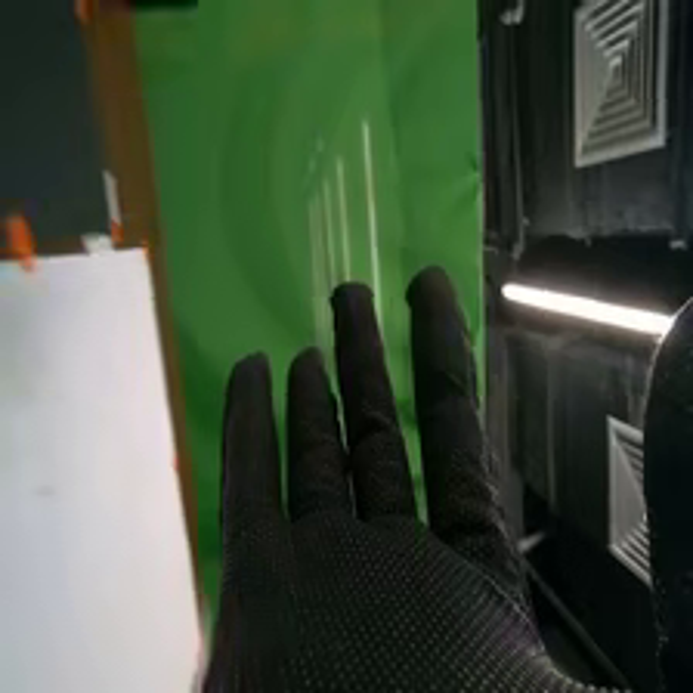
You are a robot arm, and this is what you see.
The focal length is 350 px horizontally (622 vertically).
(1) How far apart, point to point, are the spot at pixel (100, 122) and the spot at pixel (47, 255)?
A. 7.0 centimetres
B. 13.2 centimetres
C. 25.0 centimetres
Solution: B
